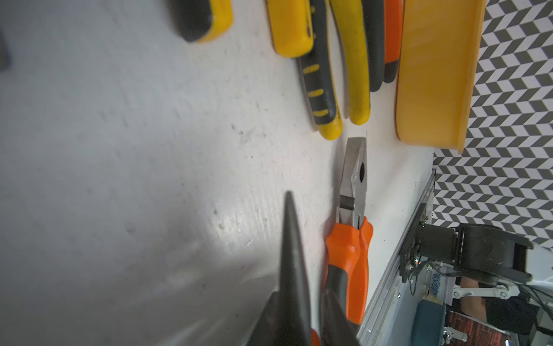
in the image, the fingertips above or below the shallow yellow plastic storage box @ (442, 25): below
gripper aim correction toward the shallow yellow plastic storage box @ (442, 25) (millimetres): 137 to the right and 132 up
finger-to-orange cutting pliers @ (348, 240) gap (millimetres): 52
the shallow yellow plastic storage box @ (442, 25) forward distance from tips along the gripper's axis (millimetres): 160
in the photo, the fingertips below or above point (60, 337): above
